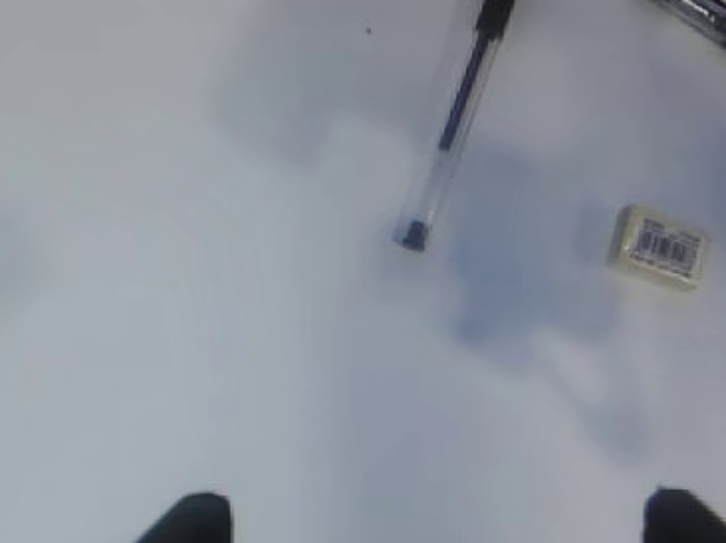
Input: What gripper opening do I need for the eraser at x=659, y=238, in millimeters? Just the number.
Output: 23
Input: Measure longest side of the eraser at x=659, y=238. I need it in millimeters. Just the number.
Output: 35
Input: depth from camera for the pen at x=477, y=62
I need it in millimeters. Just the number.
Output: 349
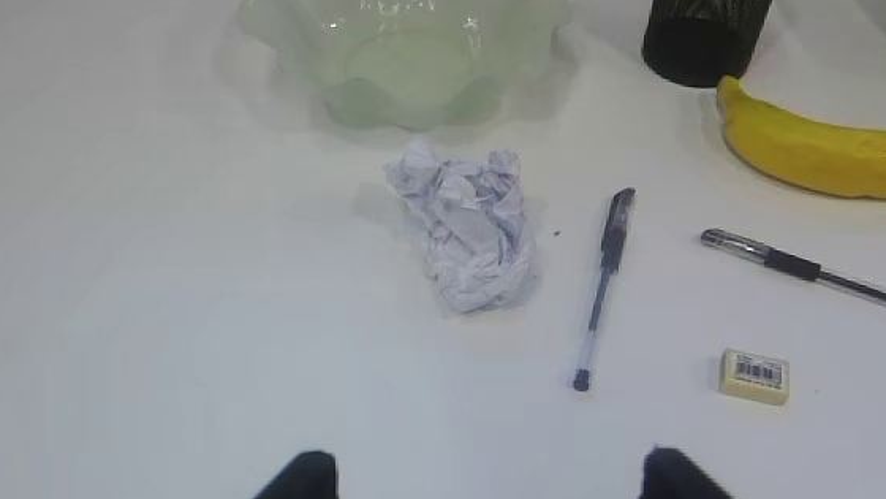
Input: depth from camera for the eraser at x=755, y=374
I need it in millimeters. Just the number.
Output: 398
